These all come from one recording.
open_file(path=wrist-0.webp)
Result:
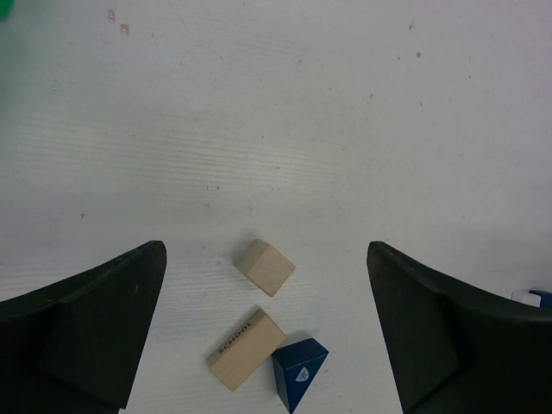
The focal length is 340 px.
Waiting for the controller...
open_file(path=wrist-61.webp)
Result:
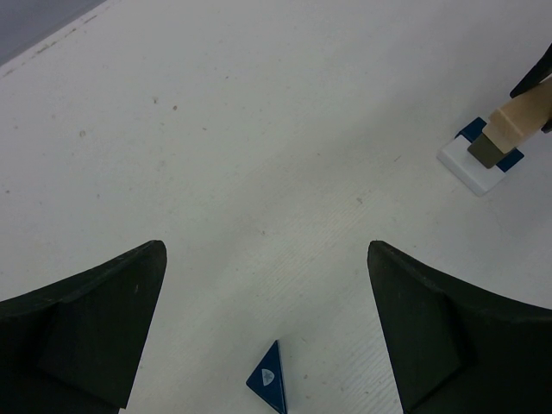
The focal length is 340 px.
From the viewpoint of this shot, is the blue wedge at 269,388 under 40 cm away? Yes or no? yes
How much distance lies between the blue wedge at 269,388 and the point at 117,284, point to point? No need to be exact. about 20 cm
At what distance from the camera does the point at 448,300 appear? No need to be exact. about 8 cm
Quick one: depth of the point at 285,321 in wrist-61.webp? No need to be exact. about 30 cm
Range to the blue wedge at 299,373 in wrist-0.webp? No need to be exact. about 26 cm
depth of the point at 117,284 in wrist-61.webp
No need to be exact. about 11 cm
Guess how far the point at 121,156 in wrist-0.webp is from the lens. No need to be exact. about 24 cm
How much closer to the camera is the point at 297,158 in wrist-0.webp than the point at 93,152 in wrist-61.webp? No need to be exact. 8 cm
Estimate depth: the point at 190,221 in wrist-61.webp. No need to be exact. about 34 cm
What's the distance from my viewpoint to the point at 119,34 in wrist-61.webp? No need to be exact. about 43 cm
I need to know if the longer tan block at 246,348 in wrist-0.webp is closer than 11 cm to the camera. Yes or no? no
